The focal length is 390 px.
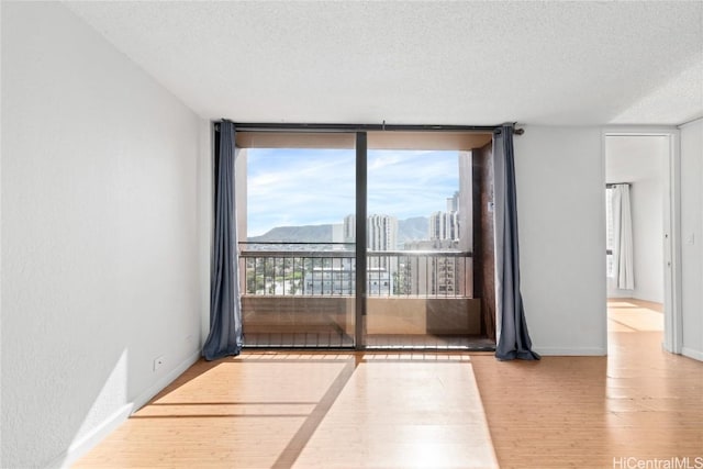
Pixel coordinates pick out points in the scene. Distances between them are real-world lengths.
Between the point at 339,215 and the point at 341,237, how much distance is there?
0.24 meters

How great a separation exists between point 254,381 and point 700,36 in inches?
152

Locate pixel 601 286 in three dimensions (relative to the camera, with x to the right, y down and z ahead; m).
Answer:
(2.63, 0.54, 4.09)

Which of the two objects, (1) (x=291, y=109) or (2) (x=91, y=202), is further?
(1) (x=291, y=109)

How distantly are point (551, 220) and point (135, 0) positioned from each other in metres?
4.00

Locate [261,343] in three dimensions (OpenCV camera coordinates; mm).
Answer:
(-969, 1177, 4199)

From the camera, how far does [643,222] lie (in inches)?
283

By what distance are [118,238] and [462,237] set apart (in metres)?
3.24

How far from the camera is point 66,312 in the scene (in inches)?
80.2

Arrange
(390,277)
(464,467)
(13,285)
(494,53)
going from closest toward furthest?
(13,285) → (464,467) → (494,53) → (390,277)

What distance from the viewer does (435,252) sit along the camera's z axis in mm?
4203

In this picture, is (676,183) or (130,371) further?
(676,183)

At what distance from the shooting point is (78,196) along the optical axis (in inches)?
83.6

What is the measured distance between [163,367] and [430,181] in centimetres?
308

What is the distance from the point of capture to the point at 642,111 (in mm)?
3621

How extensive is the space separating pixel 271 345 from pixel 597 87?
3.81m

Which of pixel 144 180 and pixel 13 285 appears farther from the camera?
pixel 144 180

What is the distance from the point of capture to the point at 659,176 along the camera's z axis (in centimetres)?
679

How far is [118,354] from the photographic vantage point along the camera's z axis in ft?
8.21

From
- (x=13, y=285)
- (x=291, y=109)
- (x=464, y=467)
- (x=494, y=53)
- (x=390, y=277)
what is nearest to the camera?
(x=13, y=285)

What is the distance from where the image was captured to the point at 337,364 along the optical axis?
3715 mm

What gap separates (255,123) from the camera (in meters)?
4.06

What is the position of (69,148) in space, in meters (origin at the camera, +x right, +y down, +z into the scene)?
(-1.49, -0.45, 2.06)
